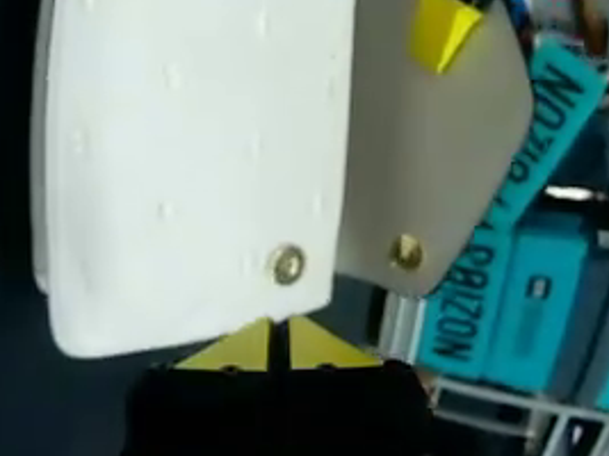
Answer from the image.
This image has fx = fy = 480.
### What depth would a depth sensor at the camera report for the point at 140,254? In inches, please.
~6.1 in.

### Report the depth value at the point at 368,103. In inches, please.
~9.1 in.

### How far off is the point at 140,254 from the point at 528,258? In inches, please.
~35.5 in.

